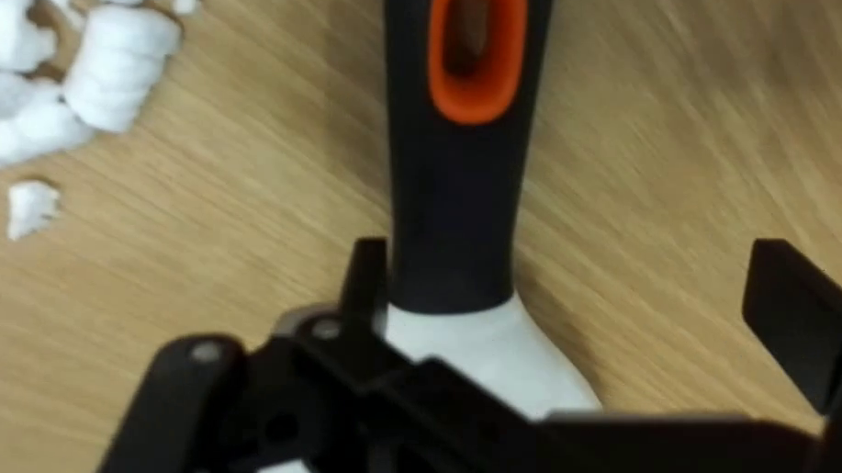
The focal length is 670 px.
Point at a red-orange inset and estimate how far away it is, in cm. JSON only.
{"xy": [472, 95], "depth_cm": 15.1}
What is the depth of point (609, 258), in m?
0.220
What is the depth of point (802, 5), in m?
0.177
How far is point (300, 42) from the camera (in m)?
0.159
